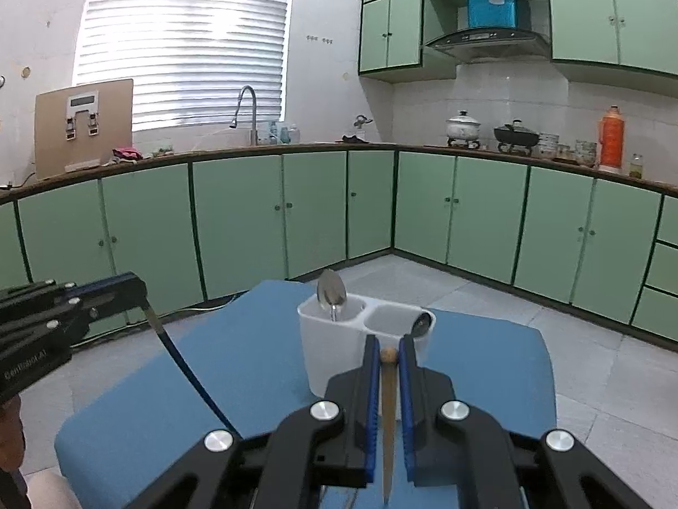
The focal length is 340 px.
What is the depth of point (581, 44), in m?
1.27
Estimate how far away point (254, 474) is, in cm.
6.1
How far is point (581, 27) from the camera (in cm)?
123.5
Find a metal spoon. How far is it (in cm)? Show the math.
Pixel: (329, 288)
Opposite edges: (322, 272), (339, 311)
Apparent size = sqrt((339 - 322)**2 + (311 - 272)**2) = 43 px
Real size ~ 5.2 cm
Distance from the camera = focal length * real size / apparent size = 340 * 5.2 / 43 = 41.1 cm
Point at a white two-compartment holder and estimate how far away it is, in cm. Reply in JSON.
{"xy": [332, 344], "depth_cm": 36.7}
